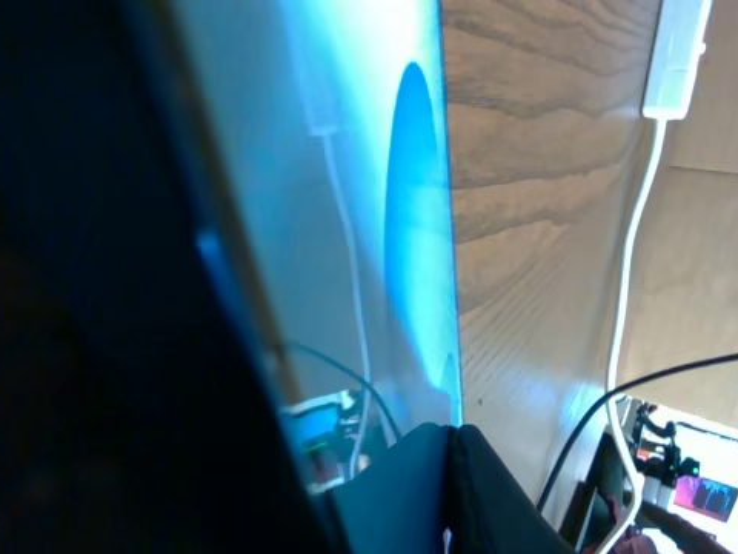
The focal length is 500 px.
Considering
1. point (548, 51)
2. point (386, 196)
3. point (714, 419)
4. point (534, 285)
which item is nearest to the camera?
point (386, 196)

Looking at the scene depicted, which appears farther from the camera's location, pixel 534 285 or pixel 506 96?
pixel 534 285

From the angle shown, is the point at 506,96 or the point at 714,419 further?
the point at 714,419

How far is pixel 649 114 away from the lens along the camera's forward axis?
33.1cm

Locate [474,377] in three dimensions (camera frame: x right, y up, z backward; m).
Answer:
(0.033, -0.031, -0.152)

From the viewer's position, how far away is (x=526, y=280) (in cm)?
17.8

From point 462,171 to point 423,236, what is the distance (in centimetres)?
2.3

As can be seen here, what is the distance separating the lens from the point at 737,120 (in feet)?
2.18

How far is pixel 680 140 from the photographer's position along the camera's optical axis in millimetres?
712

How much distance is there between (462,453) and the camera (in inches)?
3.30

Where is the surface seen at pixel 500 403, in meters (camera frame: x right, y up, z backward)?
(0.050, -0.048, -0.186)

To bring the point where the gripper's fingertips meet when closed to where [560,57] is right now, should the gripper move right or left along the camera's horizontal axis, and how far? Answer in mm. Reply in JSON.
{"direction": "right", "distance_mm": 56}

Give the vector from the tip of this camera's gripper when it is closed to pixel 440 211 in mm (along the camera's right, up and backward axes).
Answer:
(10, 48, -9)

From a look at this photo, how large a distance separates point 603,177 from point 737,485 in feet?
8.90

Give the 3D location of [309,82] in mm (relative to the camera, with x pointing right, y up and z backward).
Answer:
(-8, 25, -65)

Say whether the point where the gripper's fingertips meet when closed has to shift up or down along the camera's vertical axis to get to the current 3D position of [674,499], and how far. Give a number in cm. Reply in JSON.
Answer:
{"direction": "down", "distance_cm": 103.6}

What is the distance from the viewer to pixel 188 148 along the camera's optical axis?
0.05 metres

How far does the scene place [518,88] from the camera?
0.426 ft

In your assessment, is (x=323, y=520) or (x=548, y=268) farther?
(x=548, y=268)

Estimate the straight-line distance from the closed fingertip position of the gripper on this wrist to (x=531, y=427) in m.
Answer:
0.17

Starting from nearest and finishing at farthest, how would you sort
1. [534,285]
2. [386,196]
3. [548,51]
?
[386,196], [548,51], [534,285]

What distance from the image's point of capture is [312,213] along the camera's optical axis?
7.0cm

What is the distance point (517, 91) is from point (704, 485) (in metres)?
2.83

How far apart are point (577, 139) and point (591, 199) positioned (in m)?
0.06

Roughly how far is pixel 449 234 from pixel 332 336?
0.148ft

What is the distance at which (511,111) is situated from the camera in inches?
5.09

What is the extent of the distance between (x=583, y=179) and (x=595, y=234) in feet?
0.24
